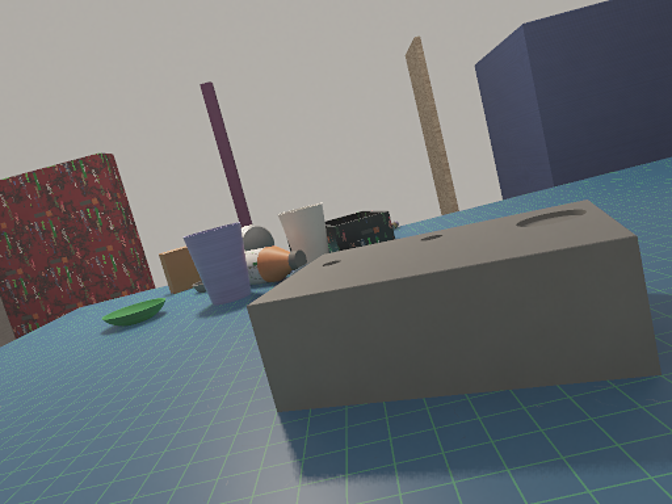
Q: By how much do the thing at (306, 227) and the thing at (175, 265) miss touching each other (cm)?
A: 21.4
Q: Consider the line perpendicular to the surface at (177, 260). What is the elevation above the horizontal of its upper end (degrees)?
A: 0
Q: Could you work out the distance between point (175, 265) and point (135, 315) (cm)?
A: 23.3
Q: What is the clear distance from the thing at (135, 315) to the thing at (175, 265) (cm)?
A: 13.2
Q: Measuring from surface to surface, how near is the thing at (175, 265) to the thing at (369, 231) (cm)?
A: 23.5
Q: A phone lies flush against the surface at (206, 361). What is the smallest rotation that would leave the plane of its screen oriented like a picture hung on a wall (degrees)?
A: 90
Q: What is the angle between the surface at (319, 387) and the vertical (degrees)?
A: 0
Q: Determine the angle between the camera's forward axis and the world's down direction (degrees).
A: 82
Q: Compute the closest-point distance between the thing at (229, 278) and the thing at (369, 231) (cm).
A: 15.5
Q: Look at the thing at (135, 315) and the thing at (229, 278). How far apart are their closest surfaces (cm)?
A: 7.1
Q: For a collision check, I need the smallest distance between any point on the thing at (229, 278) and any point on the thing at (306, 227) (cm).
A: 8.7
